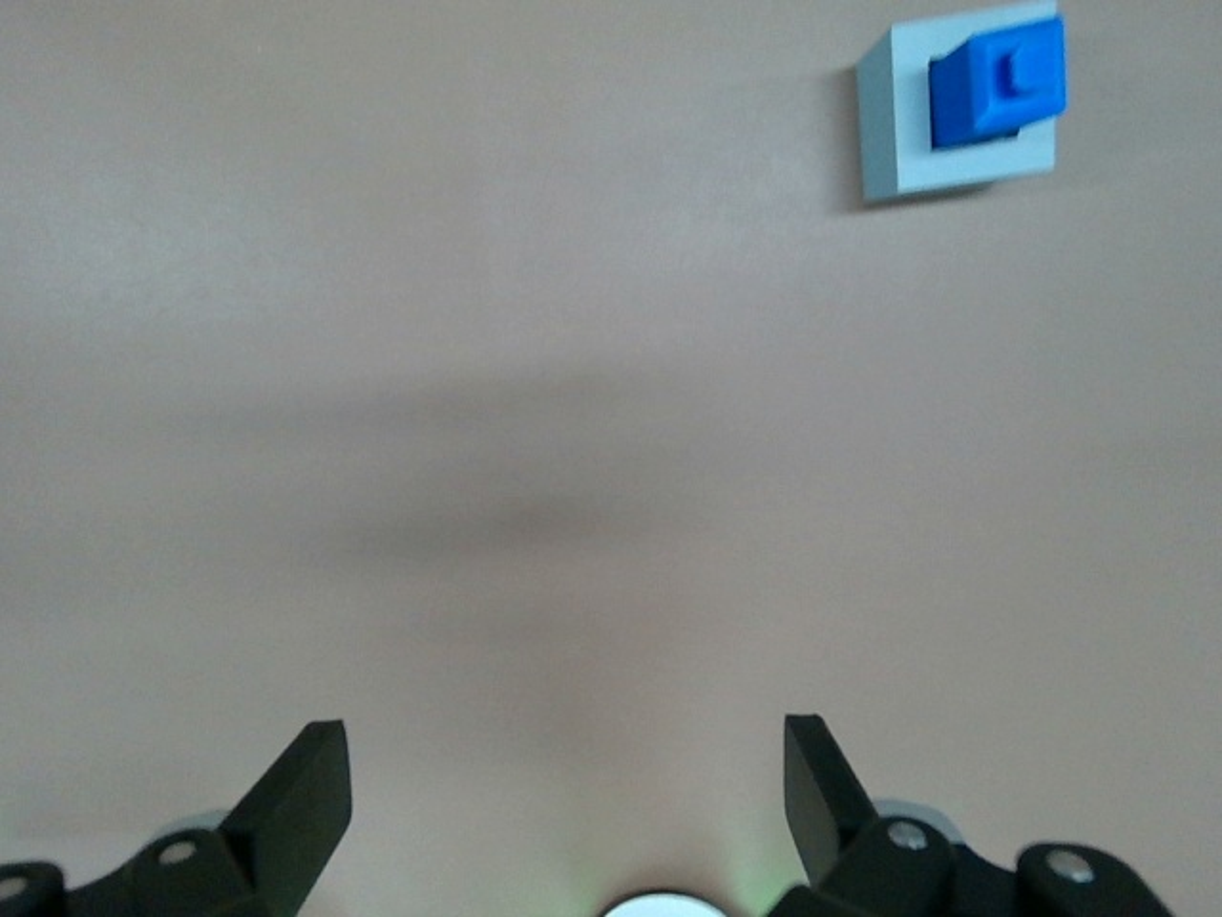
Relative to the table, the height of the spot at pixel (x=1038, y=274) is 0 cm.
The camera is 55 cm above the table.
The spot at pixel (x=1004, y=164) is 8 cm above the table.
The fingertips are 41 cm off the table.
